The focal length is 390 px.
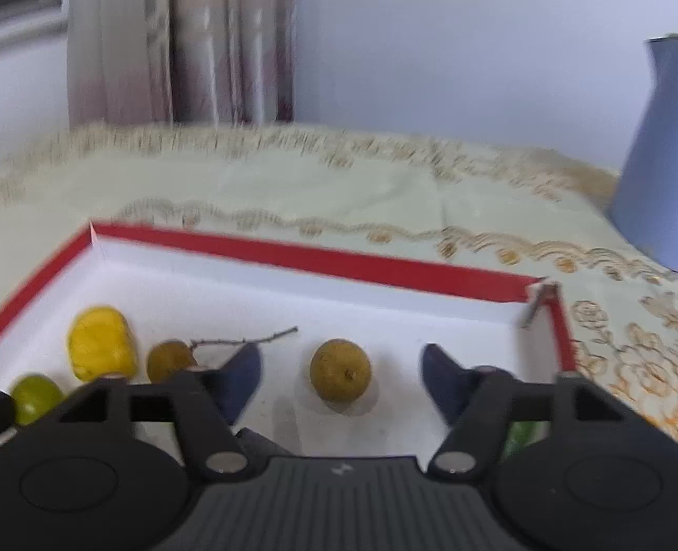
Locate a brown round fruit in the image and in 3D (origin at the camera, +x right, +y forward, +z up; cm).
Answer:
(340, 370), at (0.1, 17.2, -4.3)

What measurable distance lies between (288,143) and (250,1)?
26.27 inches

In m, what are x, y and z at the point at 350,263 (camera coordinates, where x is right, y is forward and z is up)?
(0.007, 0.226, 0.007)

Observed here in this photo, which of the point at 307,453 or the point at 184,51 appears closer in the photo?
the point at 307,453

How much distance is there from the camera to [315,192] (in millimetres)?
355

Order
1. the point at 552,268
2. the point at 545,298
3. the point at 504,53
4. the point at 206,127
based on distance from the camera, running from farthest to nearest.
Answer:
the point at 504,53
the point at 206,127
the point at 552,268
the point at 545,298

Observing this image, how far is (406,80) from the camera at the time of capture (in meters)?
0.97

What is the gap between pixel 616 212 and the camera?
34.3cm

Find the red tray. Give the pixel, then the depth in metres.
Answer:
(301, 259), 0.231 metres

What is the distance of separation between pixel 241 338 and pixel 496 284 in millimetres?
149

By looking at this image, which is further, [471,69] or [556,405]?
[471,69]

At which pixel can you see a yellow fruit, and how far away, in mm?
[101,346], 172 mm

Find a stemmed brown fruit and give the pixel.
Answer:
(171, 361)

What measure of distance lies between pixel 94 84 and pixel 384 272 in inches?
31.35

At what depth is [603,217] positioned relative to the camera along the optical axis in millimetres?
355

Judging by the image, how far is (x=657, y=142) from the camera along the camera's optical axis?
0.891ft

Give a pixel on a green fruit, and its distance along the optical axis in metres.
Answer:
(37, 398), 0.135 metres

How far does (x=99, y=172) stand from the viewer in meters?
0.39

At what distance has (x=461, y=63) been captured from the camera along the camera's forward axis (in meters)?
0.86

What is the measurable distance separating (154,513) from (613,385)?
0.801 feet

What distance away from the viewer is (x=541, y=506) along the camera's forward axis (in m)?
0.04

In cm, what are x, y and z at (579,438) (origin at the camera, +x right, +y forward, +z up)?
(4.4, 5.7, -3.1)
